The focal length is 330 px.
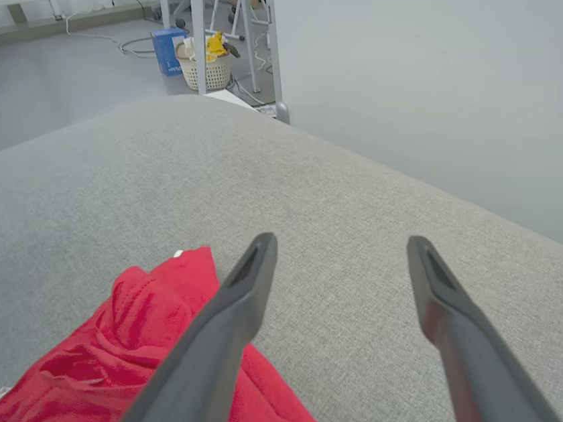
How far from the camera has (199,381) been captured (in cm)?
6.8

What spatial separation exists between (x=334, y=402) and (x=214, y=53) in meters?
1.63

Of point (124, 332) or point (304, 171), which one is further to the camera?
point (304, 171)

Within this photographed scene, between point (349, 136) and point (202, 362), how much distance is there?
27.90 inches

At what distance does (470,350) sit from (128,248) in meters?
0.32

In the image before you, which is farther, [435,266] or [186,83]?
[186,83]

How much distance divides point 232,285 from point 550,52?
50.0 centimetres

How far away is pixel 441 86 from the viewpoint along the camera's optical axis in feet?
1.66

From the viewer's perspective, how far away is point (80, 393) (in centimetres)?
17.1

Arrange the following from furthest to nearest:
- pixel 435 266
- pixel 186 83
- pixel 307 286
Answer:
pixel 186 83 > pixel 307 286 > pixel 435 266

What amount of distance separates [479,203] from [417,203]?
278 mm

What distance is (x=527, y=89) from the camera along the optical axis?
0.41m

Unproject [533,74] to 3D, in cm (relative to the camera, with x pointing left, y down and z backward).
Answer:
(-33.5, -18.4, -39.5)

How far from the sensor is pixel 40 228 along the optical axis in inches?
14.36

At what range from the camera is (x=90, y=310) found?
0.28 meters

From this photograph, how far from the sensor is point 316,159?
0.43 metres

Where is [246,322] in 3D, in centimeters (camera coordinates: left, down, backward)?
(0.9, 2.9, -8.7)

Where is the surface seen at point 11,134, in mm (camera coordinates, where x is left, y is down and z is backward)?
(1246, -354, -1667)

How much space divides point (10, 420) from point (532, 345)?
33.1cm

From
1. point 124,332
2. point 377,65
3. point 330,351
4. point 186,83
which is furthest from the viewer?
point 186,83

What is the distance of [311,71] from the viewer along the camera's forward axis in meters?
0.73

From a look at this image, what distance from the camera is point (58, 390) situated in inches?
7.80

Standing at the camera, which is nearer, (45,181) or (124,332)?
(124,332)
